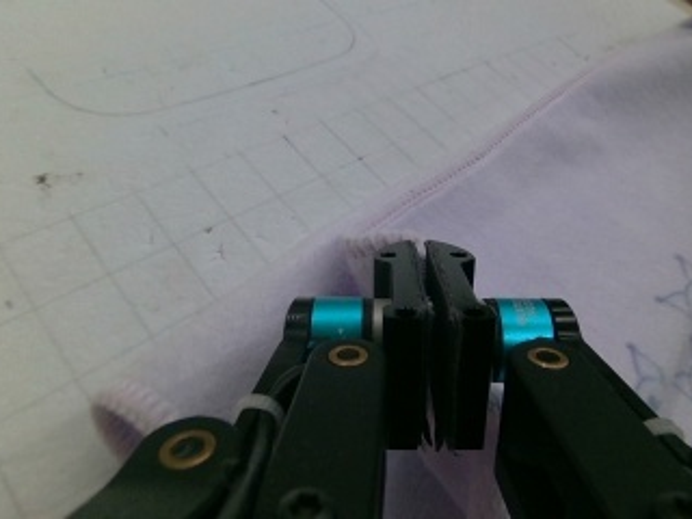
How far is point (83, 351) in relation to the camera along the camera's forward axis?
0.124 meters

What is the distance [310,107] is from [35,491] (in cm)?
15.7

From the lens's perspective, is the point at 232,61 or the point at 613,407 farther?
the point at 232,61

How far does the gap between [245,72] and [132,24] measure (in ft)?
0.170

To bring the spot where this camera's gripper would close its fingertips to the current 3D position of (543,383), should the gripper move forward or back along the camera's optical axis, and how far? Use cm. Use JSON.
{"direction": "back", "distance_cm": 4.7}

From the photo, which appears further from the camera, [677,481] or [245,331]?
[245,331]

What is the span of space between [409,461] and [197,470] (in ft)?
0.207

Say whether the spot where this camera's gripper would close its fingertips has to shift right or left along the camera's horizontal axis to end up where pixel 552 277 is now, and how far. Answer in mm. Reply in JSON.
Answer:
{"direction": "right", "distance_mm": 62}

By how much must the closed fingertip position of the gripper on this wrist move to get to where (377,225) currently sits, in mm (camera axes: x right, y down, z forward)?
(-5, -19, 54)

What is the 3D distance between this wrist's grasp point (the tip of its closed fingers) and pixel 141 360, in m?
0.068

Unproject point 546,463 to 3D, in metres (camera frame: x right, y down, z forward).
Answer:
(0.027, 0.028, 0.062)

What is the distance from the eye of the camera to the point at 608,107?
0.233 meters

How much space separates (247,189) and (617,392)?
13.2 centimetres

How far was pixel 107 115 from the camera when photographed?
0.172m

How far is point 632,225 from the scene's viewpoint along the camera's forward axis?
200mm

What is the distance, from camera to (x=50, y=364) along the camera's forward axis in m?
0.121

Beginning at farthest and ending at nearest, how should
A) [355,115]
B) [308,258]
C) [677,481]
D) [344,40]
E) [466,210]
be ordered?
[344,40] > [355,115] > [466,210] > [308,258] > [677,481]

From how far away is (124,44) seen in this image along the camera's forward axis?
0.196m

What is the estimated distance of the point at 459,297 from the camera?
84mm

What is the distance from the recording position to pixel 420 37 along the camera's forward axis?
0.254 m

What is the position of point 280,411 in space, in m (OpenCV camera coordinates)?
(-0.010, 0.022, 0.069)

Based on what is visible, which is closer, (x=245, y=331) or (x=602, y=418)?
(x=602, y=418)

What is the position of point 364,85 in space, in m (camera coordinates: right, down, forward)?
(0.009, -0.080, 0.216)

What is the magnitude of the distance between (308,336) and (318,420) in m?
0.027

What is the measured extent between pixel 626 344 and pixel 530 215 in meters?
0.061

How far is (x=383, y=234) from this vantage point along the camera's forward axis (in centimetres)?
16.1

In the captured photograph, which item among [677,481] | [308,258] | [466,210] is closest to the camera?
[677,481]
